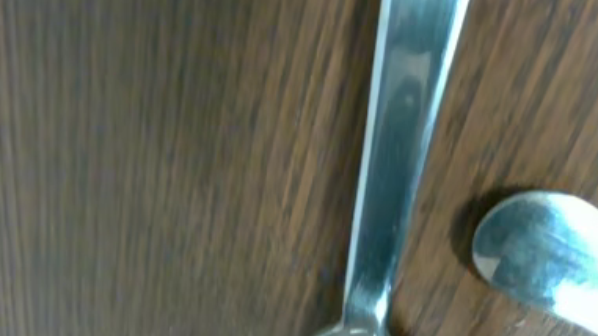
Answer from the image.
[request] Quick sanity check: the spot at pixel (487, 54) more than 31 mm out from the camera?
[reply] yes
[request] Does the spot at pixel (408, 258) lie beyond 160 mm of the camera?
[reply] no
[request] Need to know the nearer one: the spot at pixel (156, 209) or the spot at pixel (11, 330).
[reply] spot at pixel (156, 209)
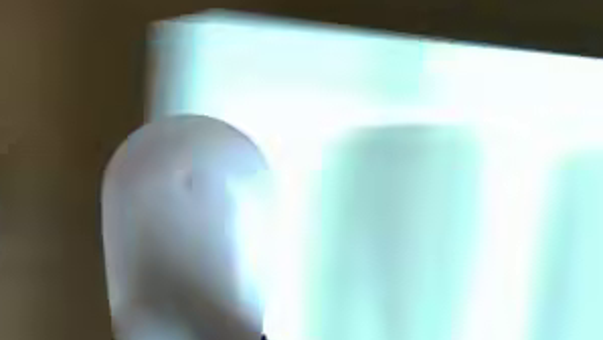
[request] Quick sanity check: the spot at pixel (118, 19) more than 130 mm out from the camera?
[reply] yes
[request] Does the spot at pixel (175, 282) lie beyond 62 mm of the camera?
[reply] yes
[request] Need to know the nearer one: the spot at pixel (359, 31) or the spot at pixel (227, 168).
[reply] spot at pixel (227, 168)
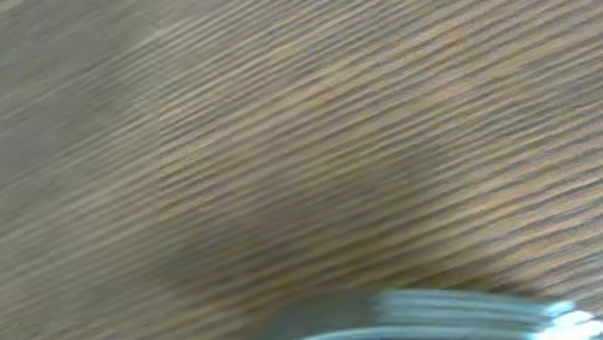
[request] Quick sanity check: the spot at pixel (217, 206) more than 50 mm out from the camera?
[reply] yes
[request] Does the spot at pixel (517, 220) lie beyond 200 mm of the camera?
[reply] no
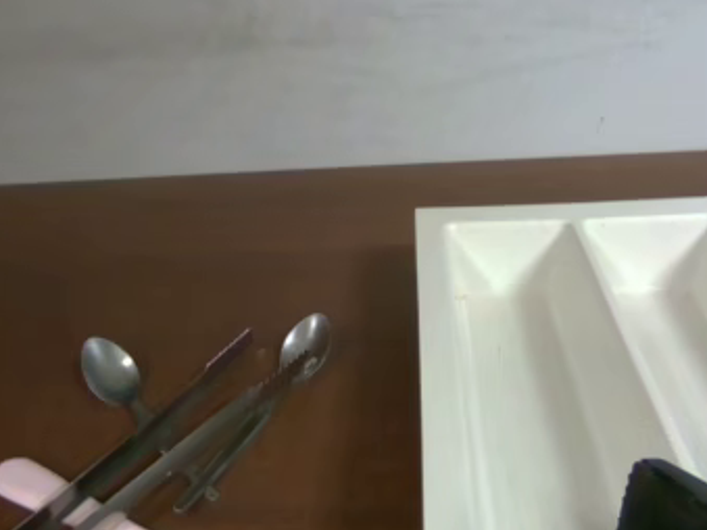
[request] Quick sanity check: the spot at pixel (272, 117) more than 1000 mm out from the camera?
[reply] no
[request] Does the spot at pixel (180, 284) lie beyond 200 mm of the camera?
[reply] yes
